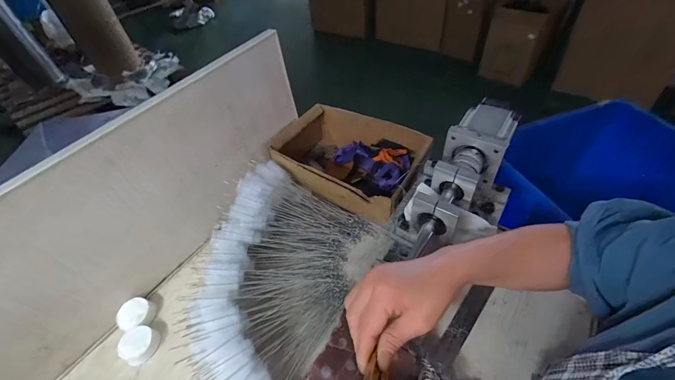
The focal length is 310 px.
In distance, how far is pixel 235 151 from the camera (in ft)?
1.89

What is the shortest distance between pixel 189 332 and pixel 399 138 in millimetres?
510

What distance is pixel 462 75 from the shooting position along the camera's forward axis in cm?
62.1

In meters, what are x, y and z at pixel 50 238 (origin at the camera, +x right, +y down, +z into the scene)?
(-0.363, 0.061, 0.397)

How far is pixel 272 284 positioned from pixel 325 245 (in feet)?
0.38

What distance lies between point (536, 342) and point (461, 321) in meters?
0.10

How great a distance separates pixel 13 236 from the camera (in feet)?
1.20

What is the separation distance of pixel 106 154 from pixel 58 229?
0.11m

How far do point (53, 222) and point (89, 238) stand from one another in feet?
0.17

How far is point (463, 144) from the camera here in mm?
492

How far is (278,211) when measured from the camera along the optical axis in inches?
21.71

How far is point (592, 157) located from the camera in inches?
30.67

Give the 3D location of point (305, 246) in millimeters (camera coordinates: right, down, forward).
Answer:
(-56, 97, 543)

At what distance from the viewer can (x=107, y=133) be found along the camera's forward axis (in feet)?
1.31

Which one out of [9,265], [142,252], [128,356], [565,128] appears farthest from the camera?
[565,128]

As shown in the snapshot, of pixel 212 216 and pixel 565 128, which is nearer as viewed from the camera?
pixel 212 216

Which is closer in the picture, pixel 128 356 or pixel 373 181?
pixel 128 356

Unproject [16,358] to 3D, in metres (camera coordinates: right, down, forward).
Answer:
(-0.420, 0.220, 0.411)

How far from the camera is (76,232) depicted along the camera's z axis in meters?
0.42

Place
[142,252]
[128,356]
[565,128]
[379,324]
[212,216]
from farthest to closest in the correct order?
[565,128]
[212,216]
[142,252]
[128,356]
[379,324]

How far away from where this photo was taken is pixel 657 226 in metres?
0.31

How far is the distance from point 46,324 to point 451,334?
1.846 feet

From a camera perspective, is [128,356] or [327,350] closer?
[327,350]
